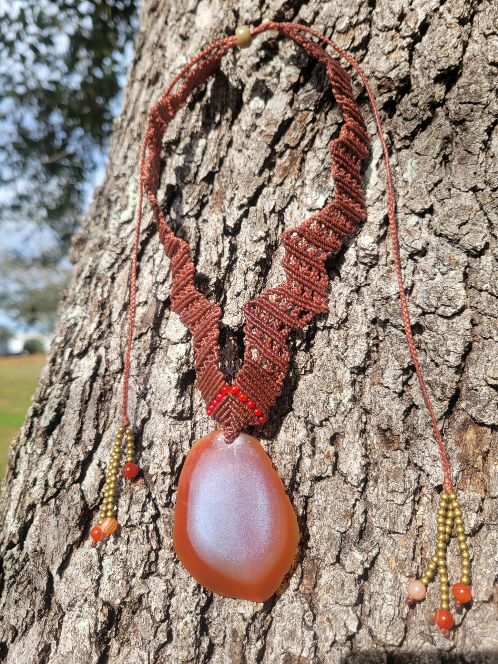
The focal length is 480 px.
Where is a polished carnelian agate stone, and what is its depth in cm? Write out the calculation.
Pixel: (234, 518)
Opposite edges: (216, 431), (252, 601)
Size in pixels = √((252 − 216)² + (601 − 431)²) = 174 px
Physical size ≈ 6.4 cm
Depth = focal length × physical size ÷ size in pixels = 480 × 6.4 ÷ 174 = 17.7 cm
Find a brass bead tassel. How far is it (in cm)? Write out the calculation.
Pixel: (110, 492)
Opposite edges: (94, 547), (122, 426)
Size in pixels = √((122 − 94)² + (547 − 426)²) = 124 px
Physical size ≈ 4.9 cm
Depth = focal length × physical size ÷ size in pixels = 480 × 4.9 ÷ 124 = 19.0 cm
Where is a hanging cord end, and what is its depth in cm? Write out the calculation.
Pixel: (439, 564)
Opposite edges: (442, 635), (451, 491)
Size in pixels = √((451 − 442)² + (635 − 491)²) = 144 px
Physical size ≈ 5.1 cm
Depth = focal length × physical size ÷ size in pixels = 480 × 5.1 ÷ 144 = 17.0 cm
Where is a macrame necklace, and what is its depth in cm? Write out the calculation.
Pixel: (235, 463)
Opposite edges: (258, 598), (272, 21)
Size in pixels = √((272 − 258)² + (598 − 21)²) = 577 px
Physical size ≈ 22.6 cm
Depth = focal length × physical size ÷ size in pixels = 480 × 22.6 ÷ 577 = 18.8 cm
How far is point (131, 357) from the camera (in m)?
0.212
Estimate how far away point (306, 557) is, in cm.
18.3
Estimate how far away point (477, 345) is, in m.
0.182
